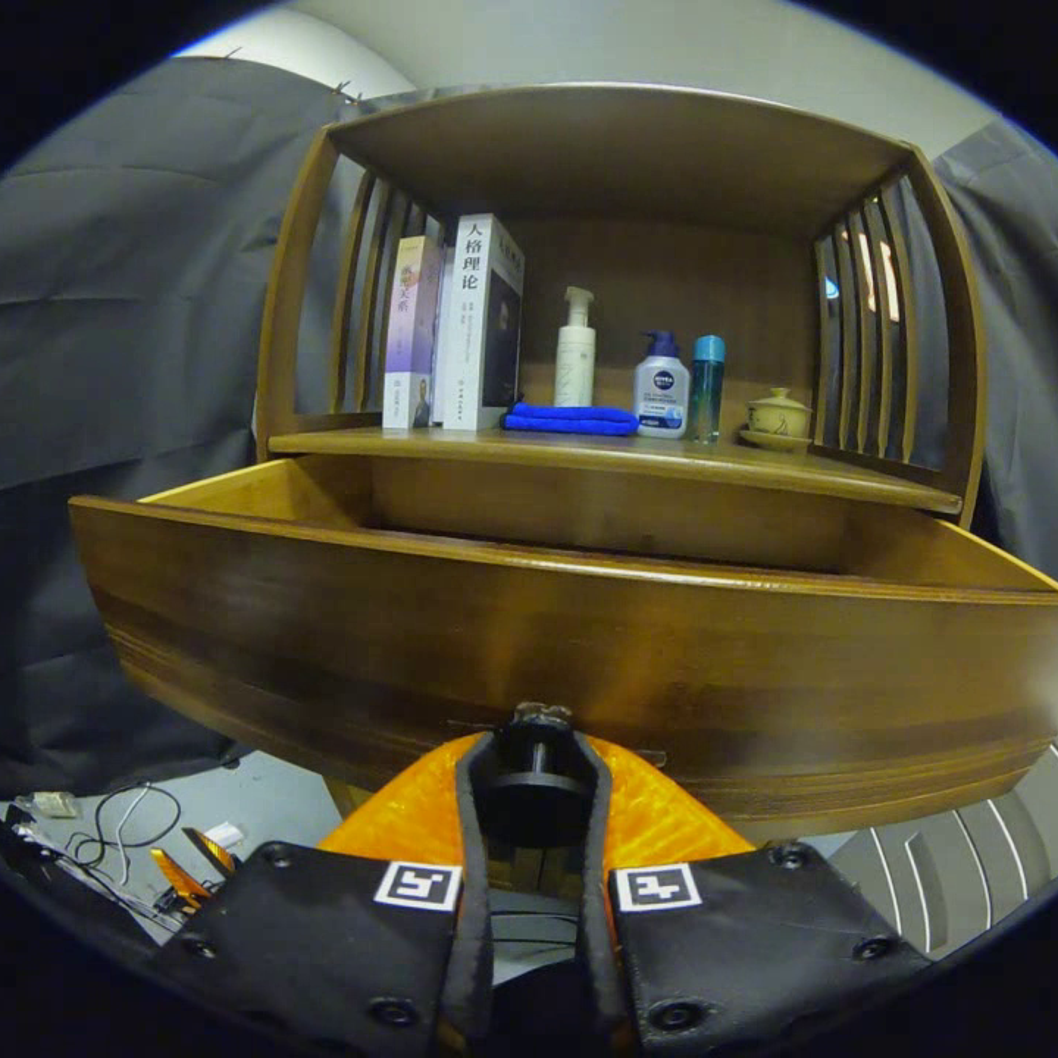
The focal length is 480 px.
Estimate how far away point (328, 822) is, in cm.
74.1
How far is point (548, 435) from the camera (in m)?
0.406
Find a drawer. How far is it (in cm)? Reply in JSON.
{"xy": [607, 661], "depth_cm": 13.6}
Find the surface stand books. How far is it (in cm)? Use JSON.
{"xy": [454, 325], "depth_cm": 41.3}
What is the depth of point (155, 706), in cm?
70.6
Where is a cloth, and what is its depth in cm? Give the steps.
Position in the image: (570, 419)
Edge pixels: (505, 417), (641, 423)
Apparent span = sqrt((641 - 505)^2 + (423 - 417)^2) = 136 px
Physical span: about 13.8 cm
Depth = focal length * physical span / apparent span = 480 * 13.8 / 136 = 48.7 cm
